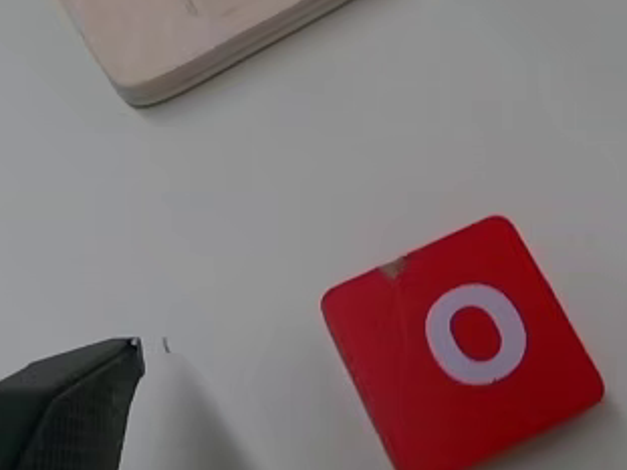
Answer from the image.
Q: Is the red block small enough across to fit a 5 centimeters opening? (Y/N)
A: Y
